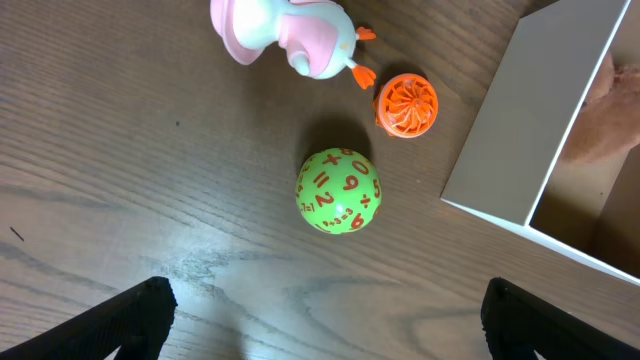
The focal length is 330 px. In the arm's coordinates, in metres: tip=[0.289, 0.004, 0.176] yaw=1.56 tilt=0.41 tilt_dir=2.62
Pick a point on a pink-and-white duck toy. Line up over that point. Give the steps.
Pink-and-white duck toy: at (307, 24)
Where the gripper would land: (275, 197)
Offset right in the picture ≈ 0.019 m
Offset up in the picture ≈ 0.126 m
Picture right, in the arm's axes = (cos(yaw), sin(yaw)) = (cos(1.56), sin(1.56)) = (0.011, 1.000)
Picture up, in the arm's axes = (-sin(yaw), cos(yaw)) = (-1.000, 0.011)
Move = offset right × picture right + offset up × picture up = 0.019 × (0.011, 1.000) + 0.126 × (-1.000, 0.011) = (-0.126, 0.020) m
New position = tip + move = (0.289, 0.004) + (-0.126, 0.020) = (0.163, 0.024) m
Distance to move = √((-0.126)² + 0.020²) = 0.128 m
Lined up before moving (within 0.02 m)? 0.128 ≥ 0.02, so no
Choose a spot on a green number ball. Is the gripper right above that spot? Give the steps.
Green number ball: at (338, 194)
Where the gripper would land: (275, 197)
Offset right in the picture ≈ 0.039 m
Offset up in the picture ≈ 0.011 m
Picture right, in the arm's axes = (cos(yaw), sin(yaw)) = (cos(1.56), sin(1.56)) = (0.011, 1.000)
Picture up, in the arm's axes = (-sin(yaw), cos(yaw)) = (-1.000, 0.011)
Move = offset right × picture right + offset up × picture up = 0.039 × (0.011, 1.000) + 0.011 × (-1.000, 0.011) = (-0.011, 0.039) m
New position = tip + move = (0.289, 0.004) + (-0.011, 0.039) = (0.278, 0.043) m
Distance to move = √((-0.011)² + 0.039²) = 0.041 m
Lined up (within 0.02 m)? 0.041 ≥ 0.02, so no
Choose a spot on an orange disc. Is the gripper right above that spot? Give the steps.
Orange disc: at (405, 103)
Where the gripper would land: (275, 197)
Offset right in the picture ≈ 0.102 m
Offset up in the picture ≈ 0.080 m
Picture right, in the arm's axes = (cos(yaw), sin(yaw)) = (cos(1.56), sin(1.56)) = (0.011, 1.000)
Picture up, in the arm's axes = (-sin(yaw), cos(yaw)) = (-1.000, 0.011)
Move = offset right × picture right + offset up × picture up = 0.102 × (0.011, 1.000) + 0.080 × (-1.000, 0.011) = (-0.079, 0.103) m
New position = tip + move = (0.289, 0.004) + (-0.079, 0.103) = (0.210, 0.107) m
Distance to move = √((-0.079)² + 0.103²) = 0.130 m
Lined up (within 0.02 m)? 0.130 ≥ 0.02, so no
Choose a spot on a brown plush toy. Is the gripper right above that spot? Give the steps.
Brown plush toy: at (605, 131)
Where the gripper would land: (275, 197)
Offset right in the picture ≈ 0.237 m
Offset up in the picture ≈ 0.059 m
Picture right, in the arm's axes = (cos(yaw), sin(yaw)) = (cos(1.56), sin(1.56)) = (0.011, 1.000)
Picture up, in the arm's axes = (-sin(yaw), cos(yaw)) = (-1.000, 0.011)
Move = offset right × picture right + offset up × picture up = 0.237 × (0.011, 1.000) + 0.059 × (-1.000, 0.011) = (-0.056, 0.238) m
New position = tip + move = (0.289, 0.004) + (-0.056, 0.238) = (0.233, 0.242) m
Distance to move = √((-0.056)² + 0.238²) = 0.244 m
Lined up (within 0.02 m)? 0.244 ≥ 0.02, so no
